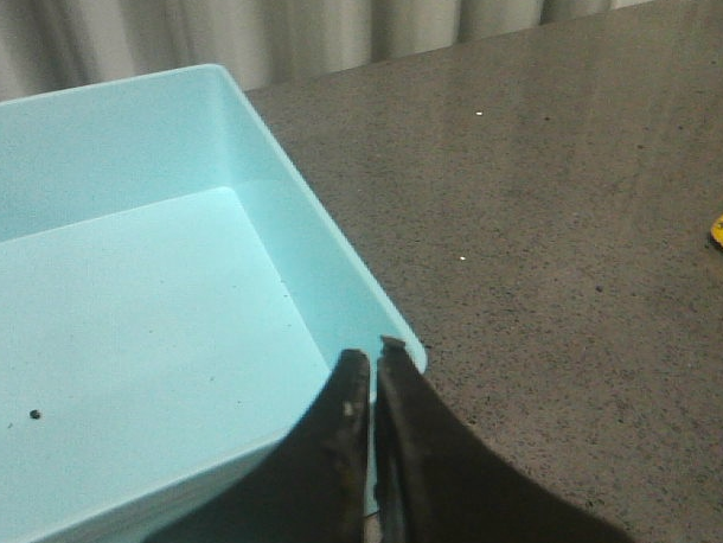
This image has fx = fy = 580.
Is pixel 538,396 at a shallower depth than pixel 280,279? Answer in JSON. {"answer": true}
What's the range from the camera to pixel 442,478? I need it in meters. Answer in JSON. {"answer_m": 0.067}
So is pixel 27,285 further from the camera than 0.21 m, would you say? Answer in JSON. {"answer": true}
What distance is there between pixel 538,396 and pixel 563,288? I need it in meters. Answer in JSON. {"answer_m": 0.093}
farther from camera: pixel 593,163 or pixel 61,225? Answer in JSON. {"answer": "pixel 593,163"}
